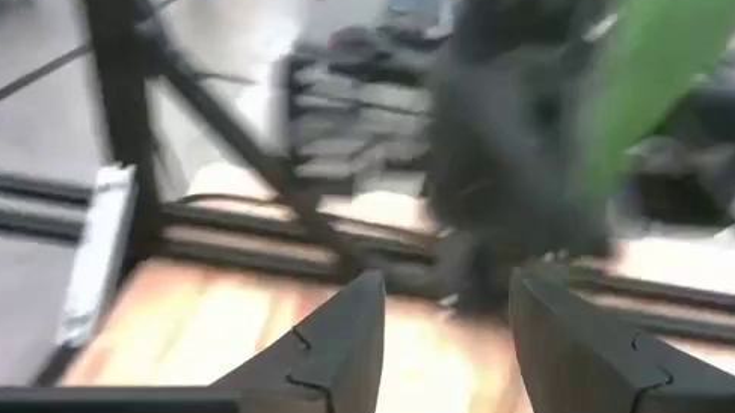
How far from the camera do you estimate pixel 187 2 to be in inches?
147.65

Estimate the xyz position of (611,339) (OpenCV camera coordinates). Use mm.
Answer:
(36, 20, 69)

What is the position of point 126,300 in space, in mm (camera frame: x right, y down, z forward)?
(-220, 86, 463)

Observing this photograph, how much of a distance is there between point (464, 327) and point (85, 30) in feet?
1.357

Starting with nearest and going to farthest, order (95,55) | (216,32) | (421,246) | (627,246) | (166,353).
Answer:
1. (95,55)
2. (166,353)
3. (421,246)
4. (627,246)
5. (216,32)

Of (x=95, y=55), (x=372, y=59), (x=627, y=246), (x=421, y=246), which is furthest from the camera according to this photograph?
(x=372, y=59)

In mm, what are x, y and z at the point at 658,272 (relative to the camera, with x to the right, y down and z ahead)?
(366, 83, 587)

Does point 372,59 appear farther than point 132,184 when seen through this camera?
Yes

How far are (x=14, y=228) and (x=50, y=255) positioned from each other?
0.047 metres

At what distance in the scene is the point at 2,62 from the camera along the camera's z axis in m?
2.558

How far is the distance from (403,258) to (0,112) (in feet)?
7.777

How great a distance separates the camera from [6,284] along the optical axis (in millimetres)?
459

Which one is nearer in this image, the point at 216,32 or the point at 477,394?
the point at 477,394

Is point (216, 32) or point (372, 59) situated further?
point (216, 32)

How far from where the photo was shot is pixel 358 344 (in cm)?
7.3

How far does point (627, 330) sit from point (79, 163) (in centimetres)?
225.9

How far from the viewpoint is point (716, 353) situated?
19.87 inches

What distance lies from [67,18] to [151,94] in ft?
11.018

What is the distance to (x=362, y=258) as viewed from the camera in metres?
0.492

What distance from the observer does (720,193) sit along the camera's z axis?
0.190m

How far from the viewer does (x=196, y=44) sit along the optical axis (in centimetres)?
311.9

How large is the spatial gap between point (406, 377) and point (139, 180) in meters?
0.297

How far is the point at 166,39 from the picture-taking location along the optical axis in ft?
1.254
